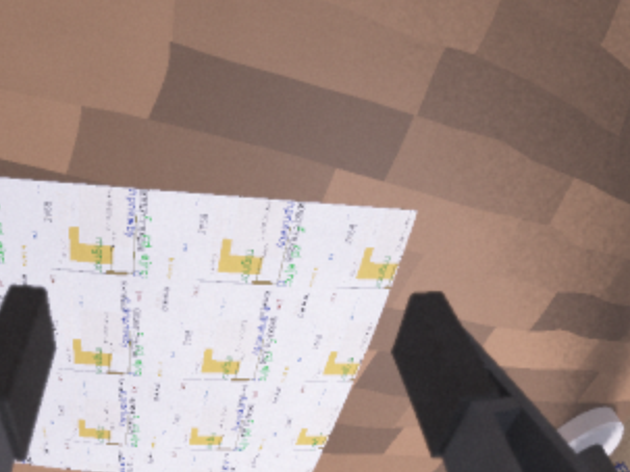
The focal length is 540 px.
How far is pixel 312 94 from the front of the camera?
7.91 inches

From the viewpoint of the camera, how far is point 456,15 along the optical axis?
0.197 metres

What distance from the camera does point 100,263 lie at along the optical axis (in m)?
0.220

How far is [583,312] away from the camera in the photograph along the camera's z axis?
0.318 m

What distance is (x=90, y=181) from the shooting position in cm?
19.9

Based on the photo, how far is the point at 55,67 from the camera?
0.171 metres

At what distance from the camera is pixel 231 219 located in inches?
8.75

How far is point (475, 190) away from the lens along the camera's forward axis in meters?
0.244
